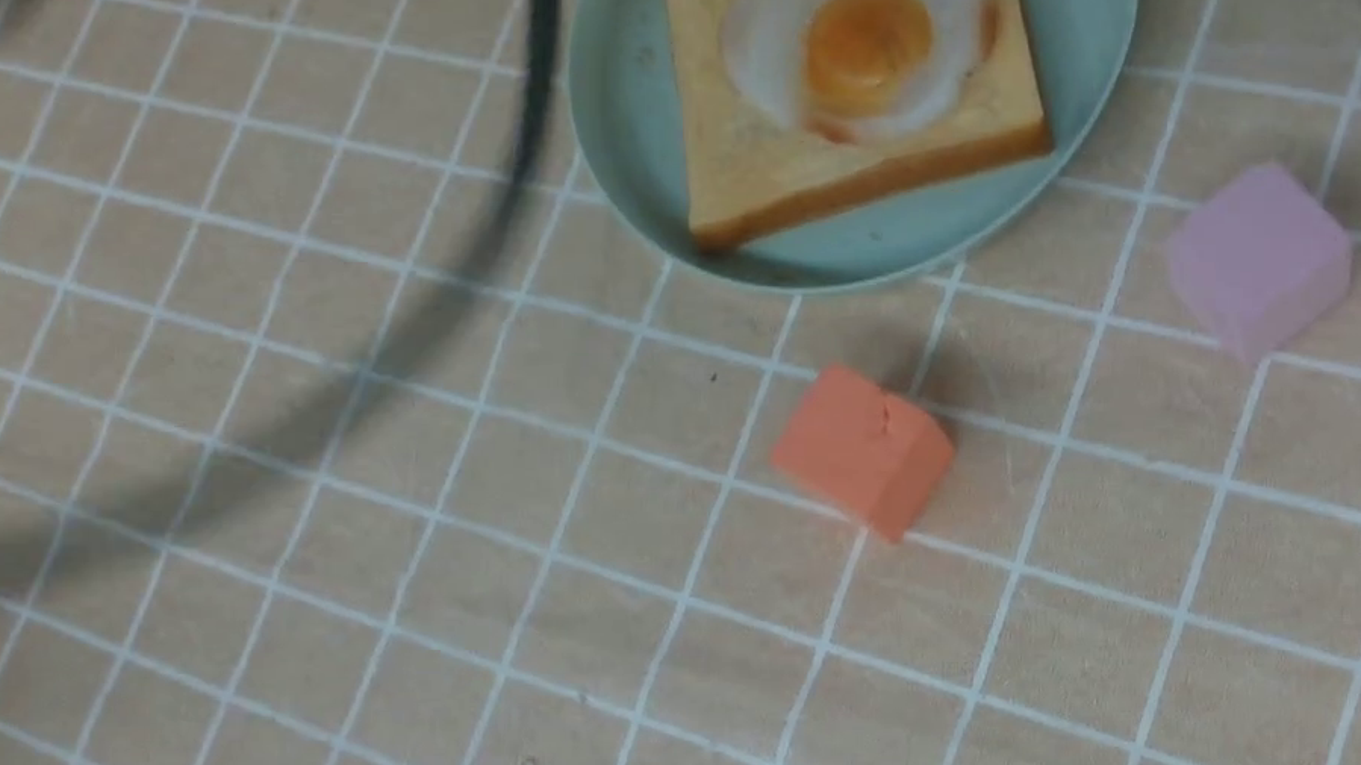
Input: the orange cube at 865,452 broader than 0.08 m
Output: No.
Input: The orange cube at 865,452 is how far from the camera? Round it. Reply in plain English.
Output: In camera coordinates, the orange cube at 865,452 has a depth of 38 cm.
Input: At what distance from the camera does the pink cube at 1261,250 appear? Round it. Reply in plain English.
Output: Measured from the camera, the pink cube at 1261,250 is 37 cm away.
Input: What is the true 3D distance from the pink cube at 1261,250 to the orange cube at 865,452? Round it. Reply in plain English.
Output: The straight-line distance between the pink cube at 1261,250 and the orange cube at 865,452 is 12 cm.
